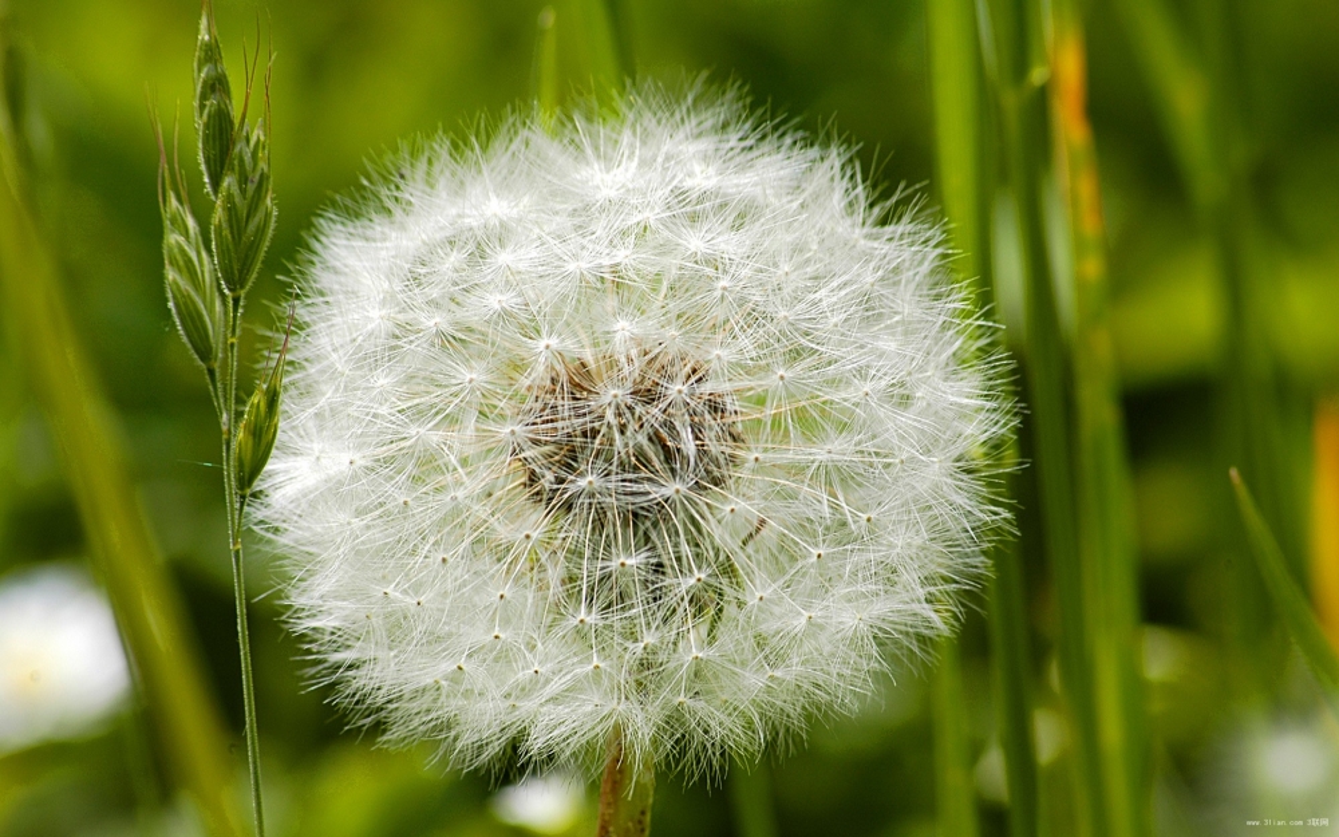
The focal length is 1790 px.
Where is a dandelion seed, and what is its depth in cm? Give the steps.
Pixel: (627, 437)
Endpoints: (263, 517), (986, 362)
Span in pixels = √((986 - 263)² + (517 - 362)²) = 739 px
Actual span ≈ 4.6 cm
Distance = focal length × actual span / span in pixels = 1790 × 4.6 / 739 = 11.1 cm
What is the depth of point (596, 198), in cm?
11.6
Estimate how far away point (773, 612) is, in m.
0.108
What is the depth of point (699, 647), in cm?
10.5
